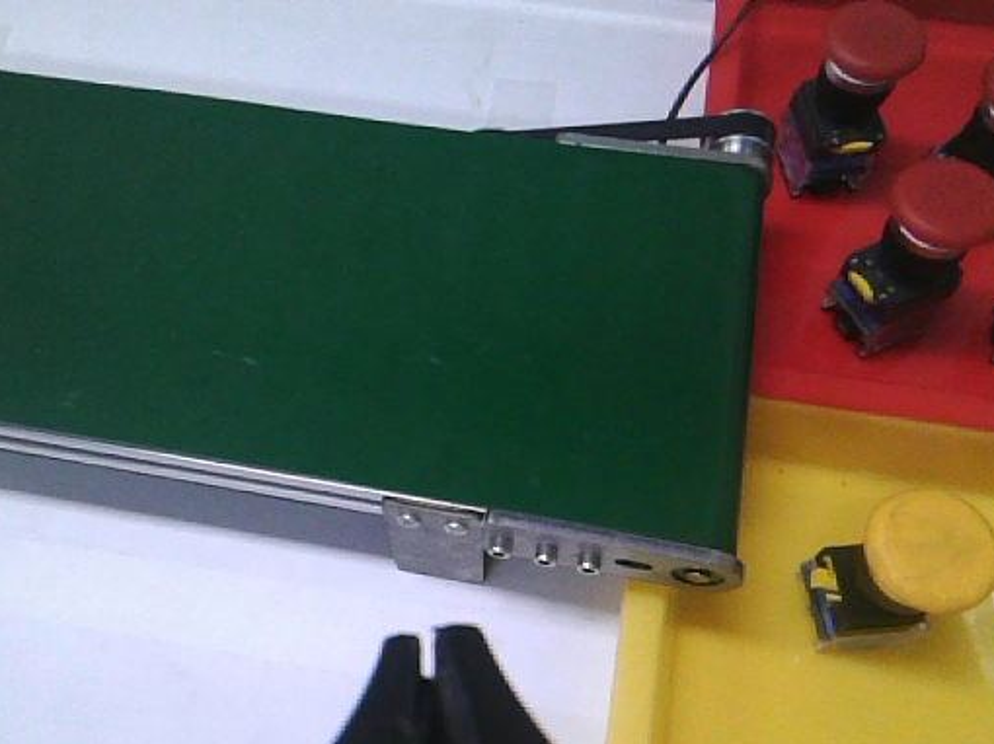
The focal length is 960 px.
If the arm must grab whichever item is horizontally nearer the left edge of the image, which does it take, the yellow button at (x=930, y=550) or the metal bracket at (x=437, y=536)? the metal bracket
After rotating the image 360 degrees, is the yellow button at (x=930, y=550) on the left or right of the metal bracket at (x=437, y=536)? right
